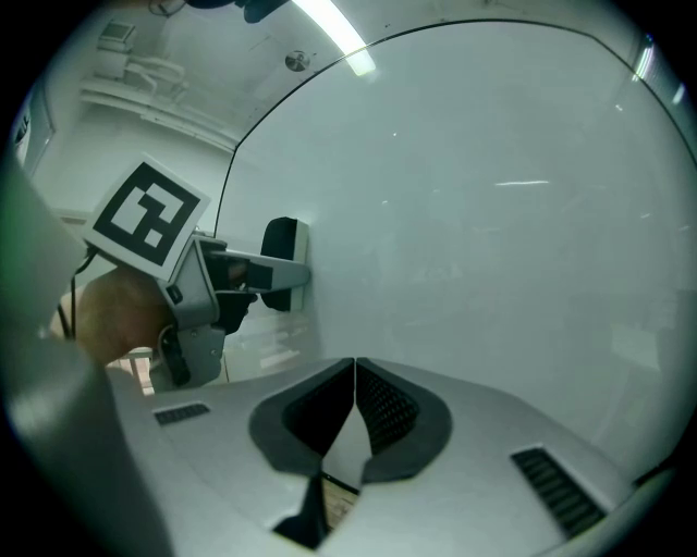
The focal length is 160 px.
The depth of the spot at pixel (231, 269) is 120 millimetres.
The front-to-back separation from the spot at pixel (487, 376) back to the spot at pixel (337, 220) is 80 millimetres.
From the viewpoint of this photo, the spot at pixel (264, 190) is 269 millimetres away.
The depth at the spot at pixel (474, 143) is 101 millimetres.
From where the picture was taken, the spot at pixel (447, 368) is about 109 millimetres away.
The distance from the camera to the spot at pixel (447, 138) is 113 millimetres.
The real-world distance between the spot at pixel (447, 138) and the spot at pixel (474, 143) is approximately 26 millimetres.
